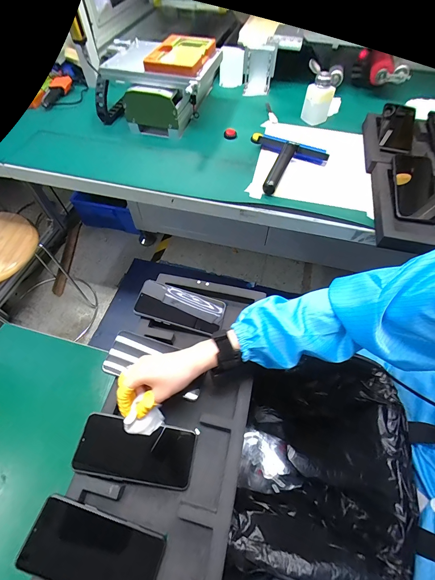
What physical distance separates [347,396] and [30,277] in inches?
55.31

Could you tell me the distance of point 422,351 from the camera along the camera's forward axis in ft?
1.070

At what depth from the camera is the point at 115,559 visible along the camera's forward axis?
347 mm

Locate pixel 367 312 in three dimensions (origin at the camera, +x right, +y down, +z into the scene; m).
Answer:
(0.171, 0.026, 0.316)

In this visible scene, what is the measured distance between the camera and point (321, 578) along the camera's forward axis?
350mm

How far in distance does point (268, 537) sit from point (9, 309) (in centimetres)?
131.2

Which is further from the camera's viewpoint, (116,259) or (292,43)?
(116,259)

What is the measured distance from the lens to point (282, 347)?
0.374 m

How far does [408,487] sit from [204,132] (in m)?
0.828

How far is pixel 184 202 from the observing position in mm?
603

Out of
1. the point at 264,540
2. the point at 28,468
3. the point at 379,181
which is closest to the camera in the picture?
the point at 264,540

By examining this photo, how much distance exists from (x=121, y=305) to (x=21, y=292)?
19.46 inches

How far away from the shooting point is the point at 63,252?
54.49 inches

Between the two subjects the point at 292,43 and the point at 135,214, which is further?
the point at 135,214

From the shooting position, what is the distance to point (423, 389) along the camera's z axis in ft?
1.491

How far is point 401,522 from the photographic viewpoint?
0.380m

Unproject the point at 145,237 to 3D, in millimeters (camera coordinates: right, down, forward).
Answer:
(-392, -288, 1509)

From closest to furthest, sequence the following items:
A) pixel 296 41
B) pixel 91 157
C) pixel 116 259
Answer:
pixel 91 157 → pixel 296 41 → pixel 116 259

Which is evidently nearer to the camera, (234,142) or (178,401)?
(178,401)

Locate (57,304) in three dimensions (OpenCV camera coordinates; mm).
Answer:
(-738, 65, 1278)

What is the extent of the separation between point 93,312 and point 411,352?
3.980 ft

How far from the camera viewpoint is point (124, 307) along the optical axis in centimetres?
120.5

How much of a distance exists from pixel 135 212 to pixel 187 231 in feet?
0.841
